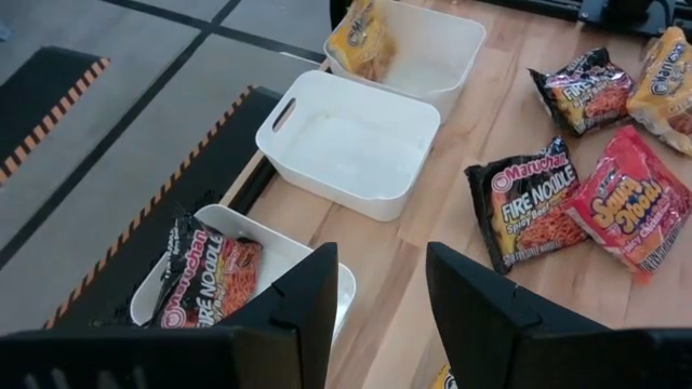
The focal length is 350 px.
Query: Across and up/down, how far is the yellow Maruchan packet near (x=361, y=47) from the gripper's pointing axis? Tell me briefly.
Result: Move 0.5 centimeters right and 8.6 centimeters up.
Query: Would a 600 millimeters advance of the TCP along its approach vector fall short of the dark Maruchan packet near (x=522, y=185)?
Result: No
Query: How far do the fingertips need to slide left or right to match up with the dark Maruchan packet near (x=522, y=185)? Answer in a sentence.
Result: To line the gripper up with the dark Maruchan packet near (x=522, y=185), it needs to move 18.5 centimeters right.
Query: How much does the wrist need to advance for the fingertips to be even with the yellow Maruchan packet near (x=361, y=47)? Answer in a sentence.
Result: For the fingertips to be even with the yellow Maruchan packet near (x=361, y=47), the arm must advance 42.4 centimeters.
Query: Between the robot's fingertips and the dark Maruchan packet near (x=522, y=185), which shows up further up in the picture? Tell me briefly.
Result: In the picture, the dark Maruchan packet near (x=522, y=185) appears further up.
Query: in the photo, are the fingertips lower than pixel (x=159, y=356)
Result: No.
